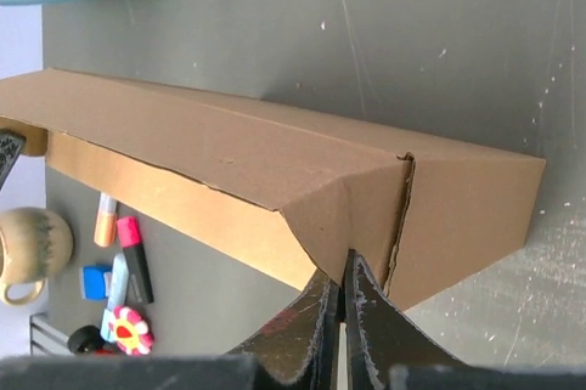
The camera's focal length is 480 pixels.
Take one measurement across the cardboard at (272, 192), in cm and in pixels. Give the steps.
Real size ≈ 30.0 cm
Edges: (49, 147), (521, 244)
Size in pixels = √((521 - 49)² + (244 - 147)²) = 482 px
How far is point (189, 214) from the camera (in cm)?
21.0
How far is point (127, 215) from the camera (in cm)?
57.8
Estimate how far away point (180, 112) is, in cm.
21.3
